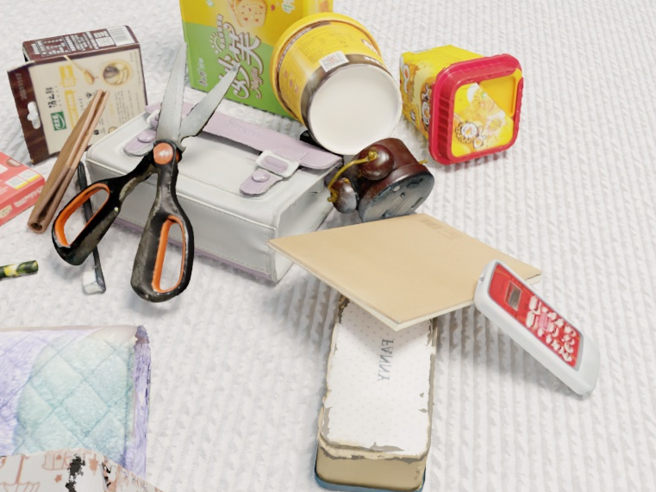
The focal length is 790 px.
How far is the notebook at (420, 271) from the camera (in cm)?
69.5
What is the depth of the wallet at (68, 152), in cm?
72.5
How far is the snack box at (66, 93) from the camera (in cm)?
79.9
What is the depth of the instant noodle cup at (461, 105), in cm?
89.1
